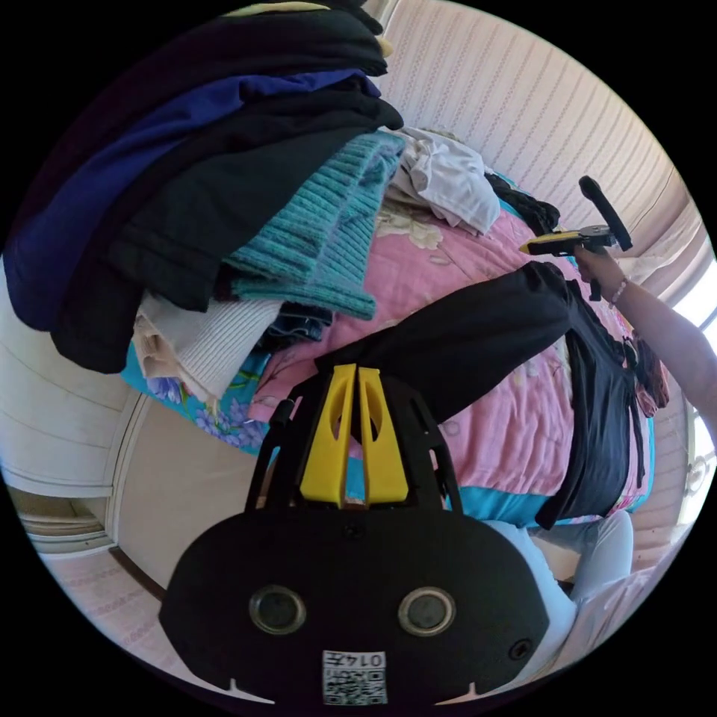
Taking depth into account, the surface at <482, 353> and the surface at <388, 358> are 11.0 cm apart.
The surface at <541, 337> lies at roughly 23.9 cm from the camera.
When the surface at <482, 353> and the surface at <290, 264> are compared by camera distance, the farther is the surface at <482, 353>.
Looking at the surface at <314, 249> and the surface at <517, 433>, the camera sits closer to the surface at <314, 249>.
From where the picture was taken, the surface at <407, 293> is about 23.4 cm away.
